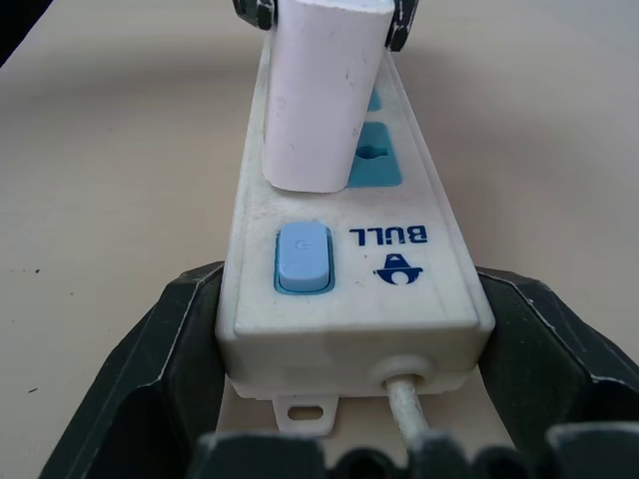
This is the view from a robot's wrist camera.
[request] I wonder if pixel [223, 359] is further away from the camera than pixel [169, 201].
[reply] No.
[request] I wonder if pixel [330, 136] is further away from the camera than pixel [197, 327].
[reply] Yes.
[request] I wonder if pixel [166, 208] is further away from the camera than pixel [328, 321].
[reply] Yes.
